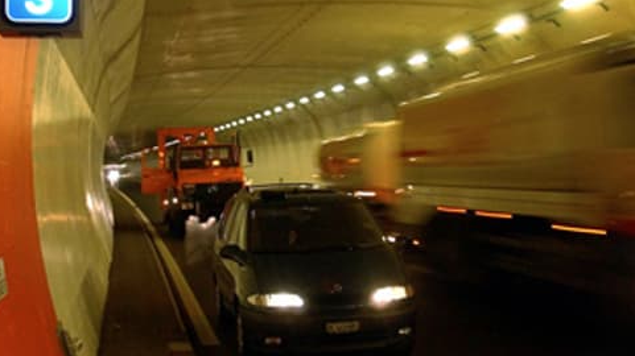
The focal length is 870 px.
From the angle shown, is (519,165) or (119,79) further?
(119,79)

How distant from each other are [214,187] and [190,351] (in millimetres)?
16098

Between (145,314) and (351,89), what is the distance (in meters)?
24.2

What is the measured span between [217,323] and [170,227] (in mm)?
14174

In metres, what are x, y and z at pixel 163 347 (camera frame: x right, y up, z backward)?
(-1.65, -1.80, -9.33)

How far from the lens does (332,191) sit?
1048 centimetres

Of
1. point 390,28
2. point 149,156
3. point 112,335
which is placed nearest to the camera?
point 112,335

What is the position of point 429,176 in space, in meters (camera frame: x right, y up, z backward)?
(1.85, 0.04, -14.47)

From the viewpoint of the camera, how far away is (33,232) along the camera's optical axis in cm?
648

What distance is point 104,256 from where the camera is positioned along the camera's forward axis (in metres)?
14.6

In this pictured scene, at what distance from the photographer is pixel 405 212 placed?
51.8 ft

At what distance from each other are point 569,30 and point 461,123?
29.3 feet

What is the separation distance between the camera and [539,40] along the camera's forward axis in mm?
21924

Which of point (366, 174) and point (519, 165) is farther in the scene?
point (366, 174)

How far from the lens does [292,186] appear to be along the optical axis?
10.9 m

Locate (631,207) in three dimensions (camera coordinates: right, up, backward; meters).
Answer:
(2.96, -0.27, -8.37)

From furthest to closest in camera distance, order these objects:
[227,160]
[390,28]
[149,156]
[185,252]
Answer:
[149,156] > [227,160] > [390,28] > [185,252]

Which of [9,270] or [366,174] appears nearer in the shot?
[9,270]

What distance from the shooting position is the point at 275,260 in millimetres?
8858

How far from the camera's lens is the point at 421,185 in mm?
14820

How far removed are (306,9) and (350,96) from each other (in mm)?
16648

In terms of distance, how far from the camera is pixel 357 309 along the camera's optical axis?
830cm

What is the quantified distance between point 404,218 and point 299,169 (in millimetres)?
32056
